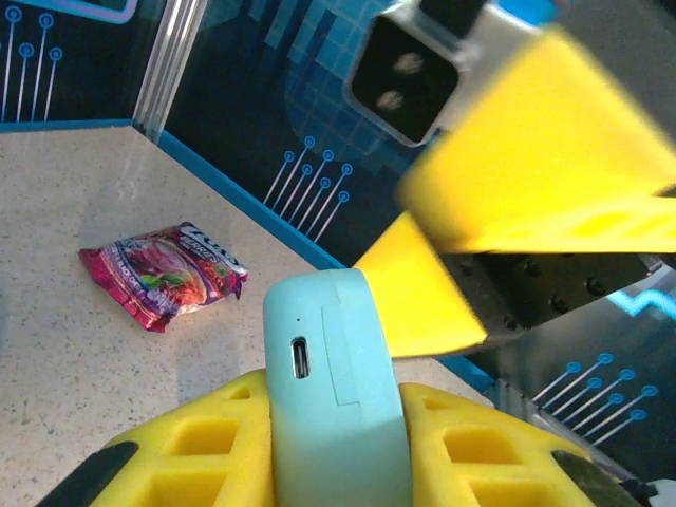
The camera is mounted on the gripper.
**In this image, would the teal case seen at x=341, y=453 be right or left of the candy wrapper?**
right

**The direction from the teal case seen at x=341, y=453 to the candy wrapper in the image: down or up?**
up

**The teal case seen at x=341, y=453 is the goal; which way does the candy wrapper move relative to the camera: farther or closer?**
closer

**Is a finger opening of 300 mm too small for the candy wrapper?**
no

